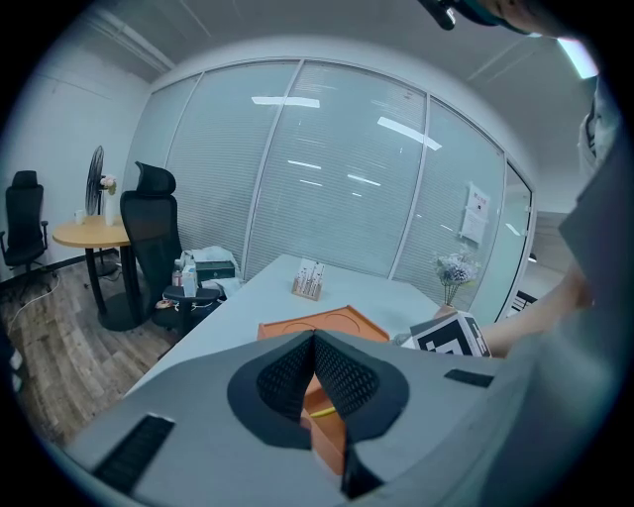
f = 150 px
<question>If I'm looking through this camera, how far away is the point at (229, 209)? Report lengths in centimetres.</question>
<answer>The point at (229, 209) sits about 101.7 cm away.</answer>
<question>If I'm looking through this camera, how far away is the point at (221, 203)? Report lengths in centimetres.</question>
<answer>The point at (221, 203) sits about 100.9 cm away.</answer>
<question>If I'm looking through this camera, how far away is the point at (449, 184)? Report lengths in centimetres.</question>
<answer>The point at (449, 184) sits about 89.0 cm away.</answer>
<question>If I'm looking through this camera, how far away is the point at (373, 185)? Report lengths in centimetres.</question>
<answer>The point at (373, 185) sits about 93.1 cm away.</answer>
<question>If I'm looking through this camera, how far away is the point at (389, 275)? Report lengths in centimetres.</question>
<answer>The point at (389, 275) sits about 104.5 cm away.</answer>
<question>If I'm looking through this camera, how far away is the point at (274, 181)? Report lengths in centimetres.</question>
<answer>The point at (274, 181) sits about 95.9 cm away.</answer>
